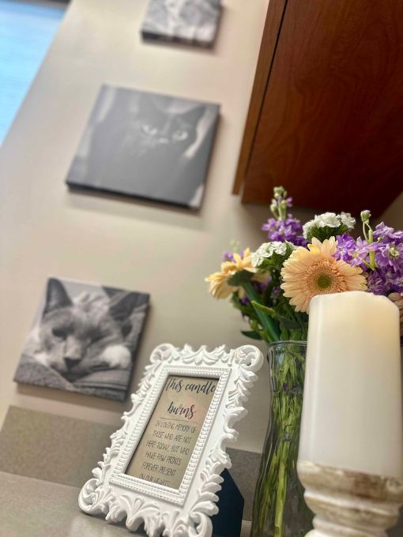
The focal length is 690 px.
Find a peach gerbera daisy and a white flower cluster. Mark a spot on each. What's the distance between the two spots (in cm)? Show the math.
Peach gerbera daisy: at (318, 274), depth ~ 75.2 cm
White flower cluster: at (329, 222), depth ~ 80.2 cm
Offset across the image ~ 6.5 cm
Depth offset = 80.2 - 75.2 = 5.0 cm
Total distance = sqrt(offset across the image**2 + depth offset**2) = sqrt(6.5**2 + 5.0**2) = 8.2 cm
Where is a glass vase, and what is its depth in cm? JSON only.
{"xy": [282, 448], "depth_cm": 75.6}
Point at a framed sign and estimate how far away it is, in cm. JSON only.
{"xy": [175, 442], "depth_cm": 77.4}
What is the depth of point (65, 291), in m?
1.086
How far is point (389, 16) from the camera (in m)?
0.763
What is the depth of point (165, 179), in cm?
119.2
